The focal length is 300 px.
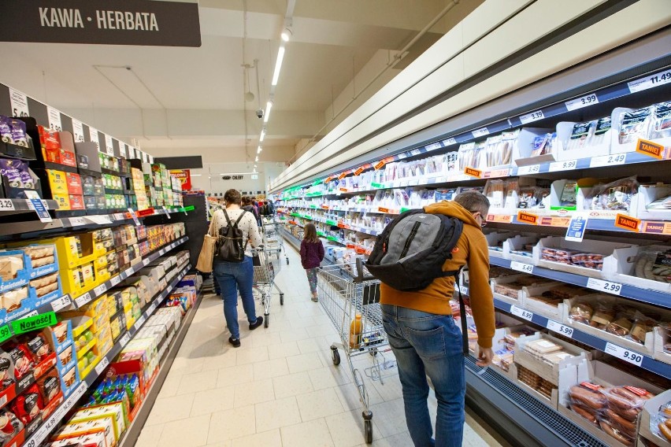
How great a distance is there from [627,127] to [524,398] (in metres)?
1.71

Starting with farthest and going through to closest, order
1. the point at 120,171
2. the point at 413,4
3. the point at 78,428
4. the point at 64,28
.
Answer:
1. the point at 413,4
2. the point at 120,171
3. the point at 64,28
4. the point at 78,428

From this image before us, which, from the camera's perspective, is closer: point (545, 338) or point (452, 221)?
point (452, 221)

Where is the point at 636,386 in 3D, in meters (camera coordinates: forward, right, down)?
(1.64, 1.67, 0.91)

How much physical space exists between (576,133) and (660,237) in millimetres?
765

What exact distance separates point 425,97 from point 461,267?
5.79ft

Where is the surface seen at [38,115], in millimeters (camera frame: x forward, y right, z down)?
(2002, -2015, -734)

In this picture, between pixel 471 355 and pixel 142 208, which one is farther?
pixel 142 208

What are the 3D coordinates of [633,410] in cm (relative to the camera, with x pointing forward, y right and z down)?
(141, 143, 90)

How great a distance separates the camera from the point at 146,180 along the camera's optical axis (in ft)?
11.3

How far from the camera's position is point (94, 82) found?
7.02 m

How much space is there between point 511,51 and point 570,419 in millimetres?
2141

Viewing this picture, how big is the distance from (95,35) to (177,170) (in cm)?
587

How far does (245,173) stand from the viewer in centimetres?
2248

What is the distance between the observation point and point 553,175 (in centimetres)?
224

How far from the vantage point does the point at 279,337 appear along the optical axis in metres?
3.67

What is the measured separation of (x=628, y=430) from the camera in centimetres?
142

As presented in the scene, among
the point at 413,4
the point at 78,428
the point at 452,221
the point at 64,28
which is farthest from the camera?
the point at 413,4

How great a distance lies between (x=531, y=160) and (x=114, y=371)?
336 centimetres

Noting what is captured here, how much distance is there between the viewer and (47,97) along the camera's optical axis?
777cm

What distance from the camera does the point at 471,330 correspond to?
2529mm

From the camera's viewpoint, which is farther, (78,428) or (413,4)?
(413,4)

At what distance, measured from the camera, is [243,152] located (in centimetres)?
1711
